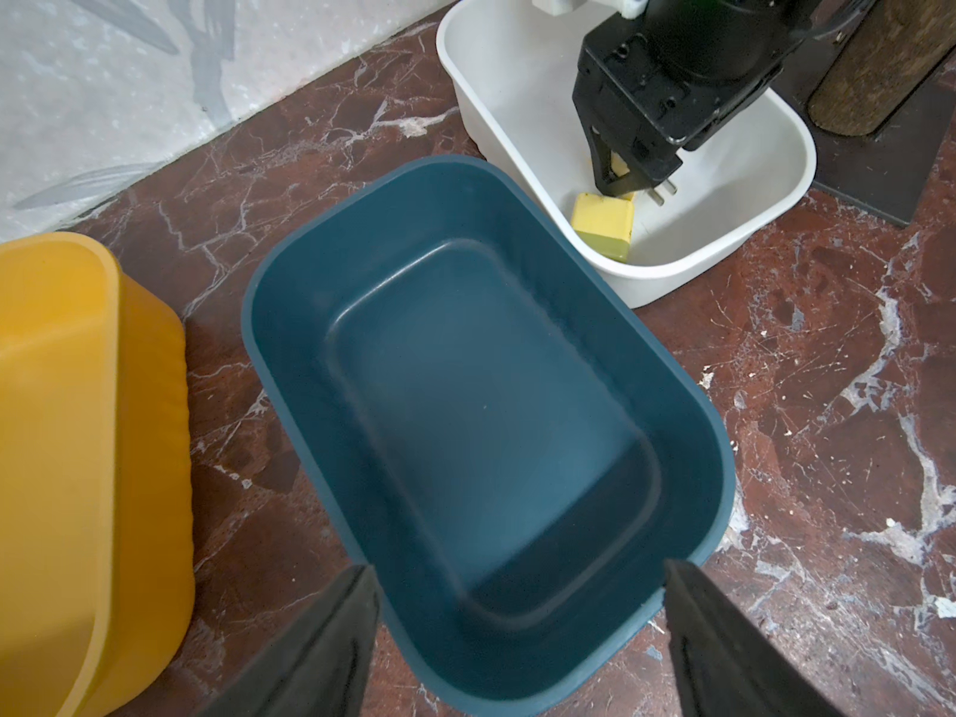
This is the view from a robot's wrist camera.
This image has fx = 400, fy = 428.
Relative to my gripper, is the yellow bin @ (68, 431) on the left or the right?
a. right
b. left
b. left
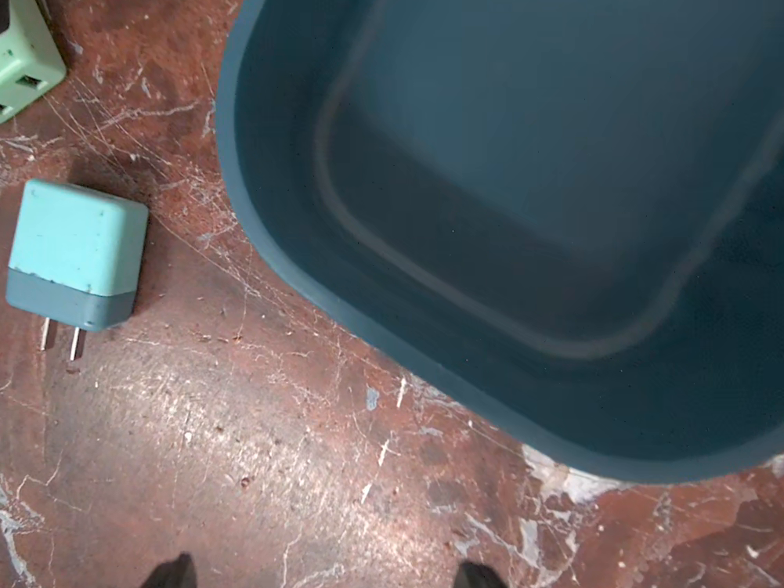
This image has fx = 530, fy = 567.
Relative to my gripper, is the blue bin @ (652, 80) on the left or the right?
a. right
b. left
a. right
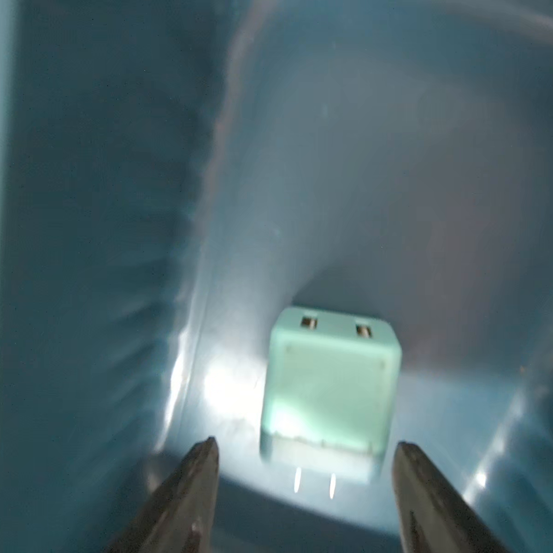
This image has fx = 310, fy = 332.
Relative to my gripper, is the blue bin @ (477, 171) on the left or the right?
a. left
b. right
b. right
